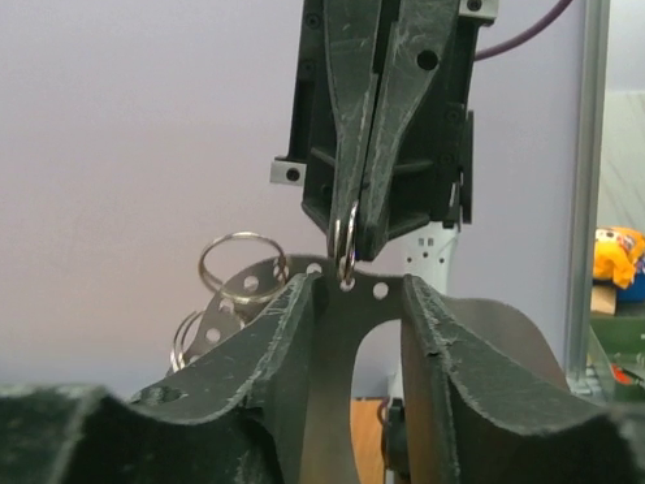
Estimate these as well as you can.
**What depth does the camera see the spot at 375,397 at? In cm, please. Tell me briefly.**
It's 92.5 cm away.

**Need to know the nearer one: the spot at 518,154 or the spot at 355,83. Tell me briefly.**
Closer: the spot at 355,83

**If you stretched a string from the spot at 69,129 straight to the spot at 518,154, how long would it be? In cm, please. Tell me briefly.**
Straight line: 67.3 cm.

